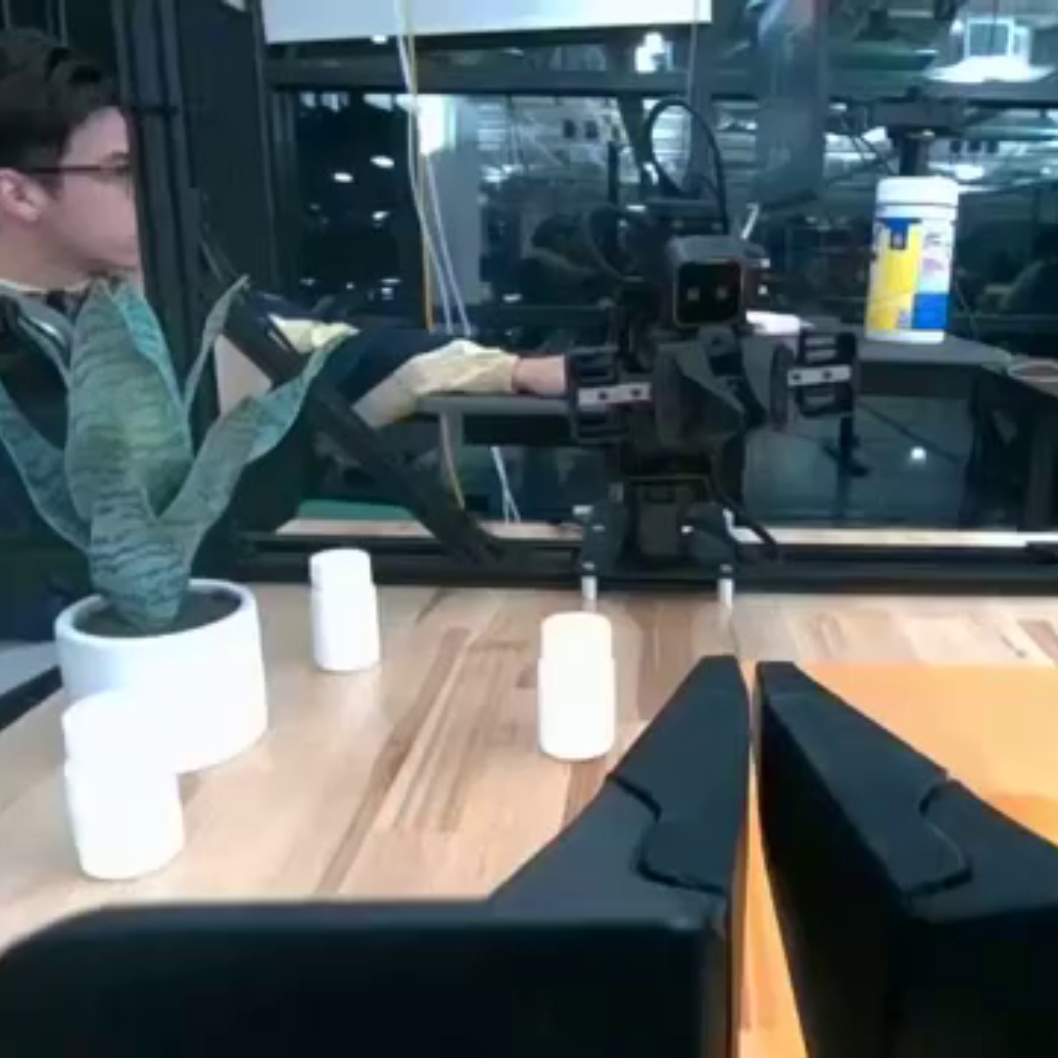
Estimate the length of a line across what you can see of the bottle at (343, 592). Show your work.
True size ≈ 7.6 cm
Edges: (342, 550), (347, 670)
Size in pixels = √((347 − 342)² + (670 − 550)²) = 120 px
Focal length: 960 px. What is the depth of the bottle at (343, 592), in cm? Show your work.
Depth = focal length × true size / size in pixels = 960 × 7.6 / 120 = 60.8 cm
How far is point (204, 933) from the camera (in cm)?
3.5
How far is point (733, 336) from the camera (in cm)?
58.3
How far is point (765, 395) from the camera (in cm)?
55.5
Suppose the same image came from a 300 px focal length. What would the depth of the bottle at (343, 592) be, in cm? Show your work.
Depth = focal length × true size / size in pixels = 300 × 7.6 / 120 = 19.0 cm
